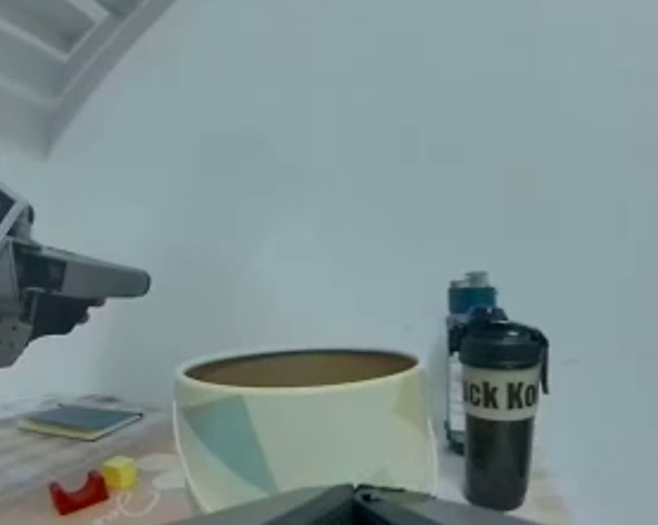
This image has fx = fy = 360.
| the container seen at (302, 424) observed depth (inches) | 6.3 |
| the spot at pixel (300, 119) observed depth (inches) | 27.6 |
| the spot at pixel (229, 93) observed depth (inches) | 29.8 |
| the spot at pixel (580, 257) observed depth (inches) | 21.0 |
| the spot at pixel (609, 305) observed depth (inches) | 20.1 |
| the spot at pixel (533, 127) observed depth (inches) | 22.8 |
